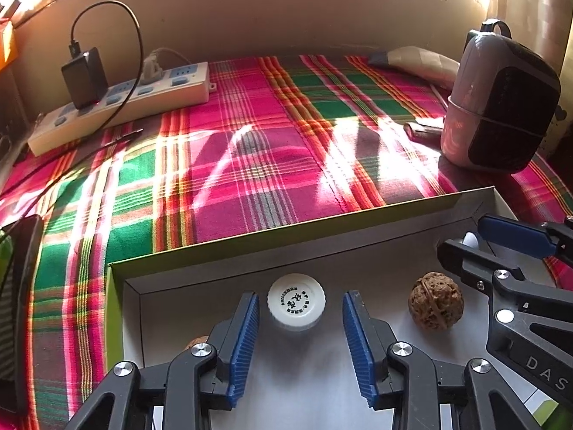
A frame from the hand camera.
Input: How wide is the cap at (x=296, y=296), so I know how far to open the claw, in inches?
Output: Approximately 1.0 in.
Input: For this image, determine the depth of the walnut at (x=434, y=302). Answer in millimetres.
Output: Roughly 115 mm.
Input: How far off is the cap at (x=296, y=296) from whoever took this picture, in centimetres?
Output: Looks like 12.0 cm.
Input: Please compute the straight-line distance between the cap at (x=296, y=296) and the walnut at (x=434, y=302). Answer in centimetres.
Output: Approximately 6.7 cm.
